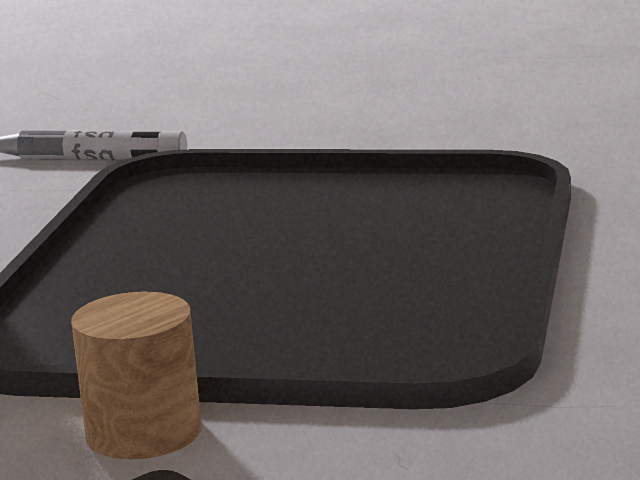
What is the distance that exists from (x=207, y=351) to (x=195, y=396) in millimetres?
78

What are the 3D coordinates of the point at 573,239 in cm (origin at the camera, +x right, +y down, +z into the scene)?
(13.2, 0.0, 89.7)

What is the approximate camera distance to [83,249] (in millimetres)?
919

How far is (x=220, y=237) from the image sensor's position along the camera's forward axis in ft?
3.029

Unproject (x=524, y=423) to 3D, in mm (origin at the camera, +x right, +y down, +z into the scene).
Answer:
(84, 75, 706)

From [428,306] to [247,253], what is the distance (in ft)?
0.403

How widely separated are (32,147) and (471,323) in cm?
38.6

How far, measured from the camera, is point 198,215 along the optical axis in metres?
0.958

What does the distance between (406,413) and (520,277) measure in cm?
14.9

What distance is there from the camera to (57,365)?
2.488ft

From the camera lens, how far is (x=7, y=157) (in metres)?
1.092

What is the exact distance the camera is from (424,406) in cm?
72.3

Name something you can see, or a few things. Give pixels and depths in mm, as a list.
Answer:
- tray (307, 272): 868 mm

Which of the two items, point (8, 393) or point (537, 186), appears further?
point (537, 186)

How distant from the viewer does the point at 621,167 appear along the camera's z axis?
100.1cm

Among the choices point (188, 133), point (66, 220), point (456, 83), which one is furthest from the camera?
point (456, 83)

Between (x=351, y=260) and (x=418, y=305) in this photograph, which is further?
(x=351, y=260)

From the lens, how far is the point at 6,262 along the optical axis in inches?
36.07
